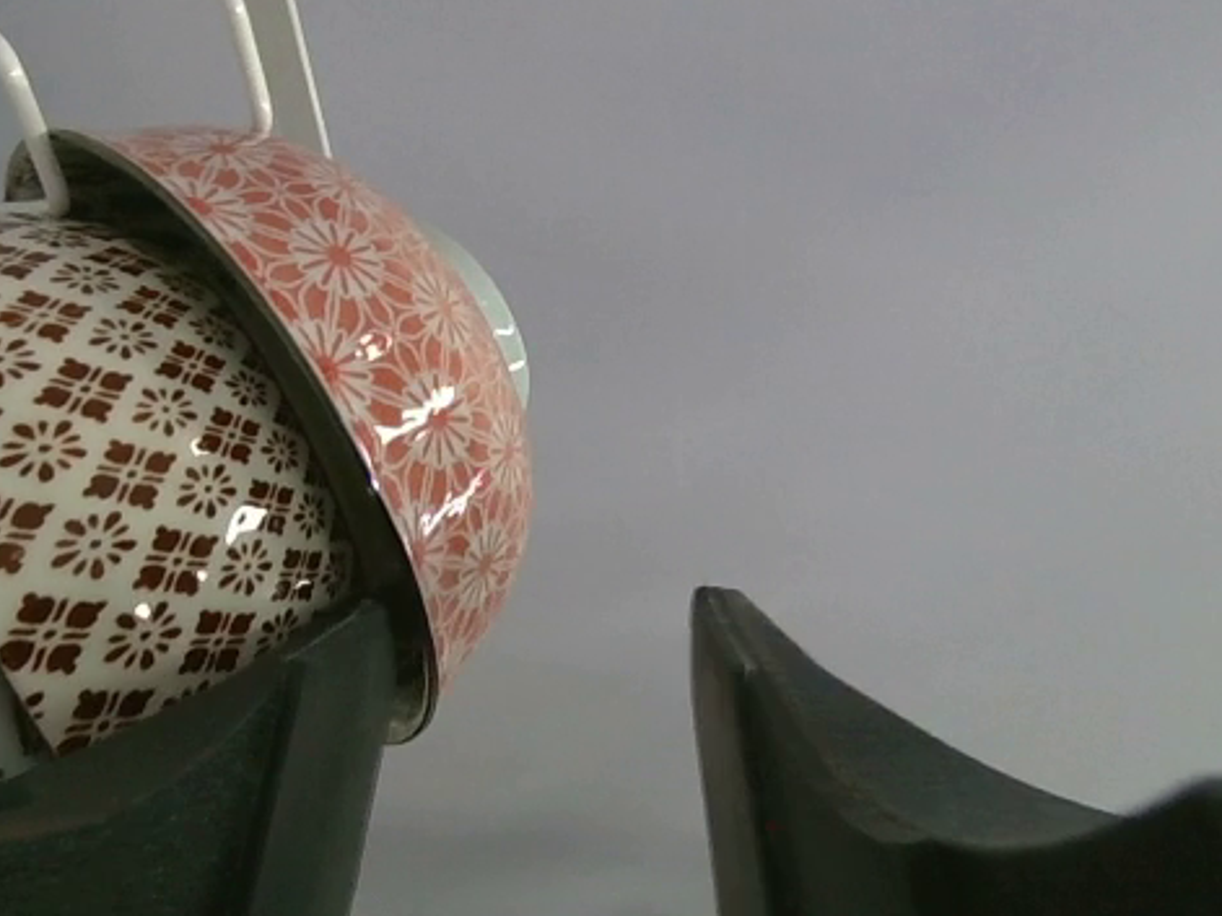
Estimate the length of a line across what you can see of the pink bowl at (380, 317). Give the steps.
Real size ≈ 8.4 cm
Edge pixels: (188, 127), (509, 580)
Size in the image = √((509 - 188)² + (580 - 127)²) = 555 px
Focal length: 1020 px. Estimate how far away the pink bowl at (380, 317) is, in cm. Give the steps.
Distance = focal length × real size / size in the image = 1020 × 8.4 / 555 = 15.4 cm
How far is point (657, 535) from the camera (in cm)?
53.4
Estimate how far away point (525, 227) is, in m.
0.449
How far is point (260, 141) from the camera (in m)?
0.155
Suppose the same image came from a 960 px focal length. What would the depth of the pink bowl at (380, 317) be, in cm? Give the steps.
Distance = focal length × real size / size in the image = 960 × 8.4 / 555 = 14.5 cm
